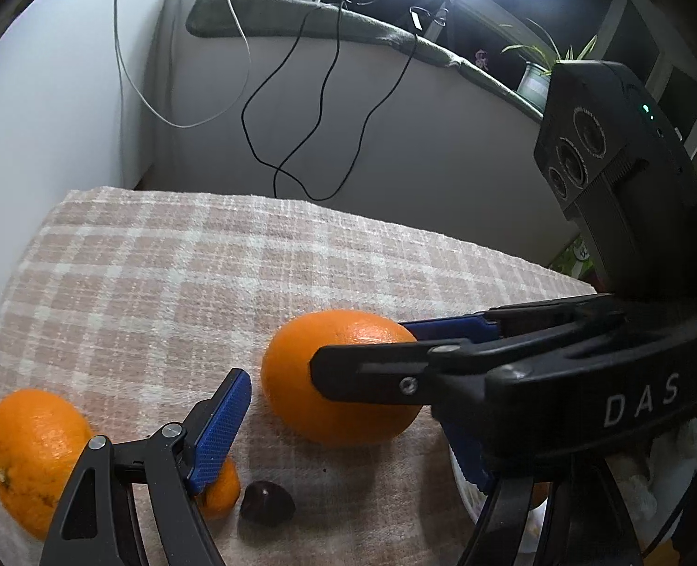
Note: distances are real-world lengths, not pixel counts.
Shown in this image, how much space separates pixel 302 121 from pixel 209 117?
15.5 centimetres

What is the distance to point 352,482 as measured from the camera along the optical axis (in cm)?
12.0

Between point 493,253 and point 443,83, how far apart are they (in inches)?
12.06

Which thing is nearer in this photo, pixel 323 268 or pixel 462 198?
pixel 323 268

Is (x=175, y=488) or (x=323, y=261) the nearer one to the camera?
(x=175, y=488)

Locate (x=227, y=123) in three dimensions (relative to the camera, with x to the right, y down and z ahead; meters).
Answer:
(-0.191, -0.258, 0.375)

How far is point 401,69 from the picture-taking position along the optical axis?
34.9 cm

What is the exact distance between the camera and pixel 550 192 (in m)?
0.58

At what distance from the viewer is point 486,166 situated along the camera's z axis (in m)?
0.52

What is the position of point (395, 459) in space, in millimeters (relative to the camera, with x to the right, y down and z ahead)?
(27, 97, 135)

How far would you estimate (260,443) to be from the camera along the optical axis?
11.9cm

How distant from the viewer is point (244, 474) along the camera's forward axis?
0.11 metres

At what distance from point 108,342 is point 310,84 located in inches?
16.26

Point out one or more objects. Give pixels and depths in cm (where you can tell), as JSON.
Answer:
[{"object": "checked tablecloth", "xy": [161, 276], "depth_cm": 15.3}, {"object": "medium orange", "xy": [31, 456]}, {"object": "dark round fruit", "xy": [268, 503], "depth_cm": 9.0}, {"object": "large orange", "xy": [290, 374], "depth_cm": 10.1}, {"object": "small orange fruit", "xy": [221, 491], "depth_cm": 7.9}]

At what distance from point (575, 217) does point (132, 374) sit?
0.24 m

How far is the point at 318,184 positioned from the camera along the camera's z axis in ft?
1.68

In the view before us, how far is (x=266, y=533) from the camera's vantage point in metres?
0.09

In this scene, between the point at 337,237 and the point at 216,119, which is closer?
the point at 337,237
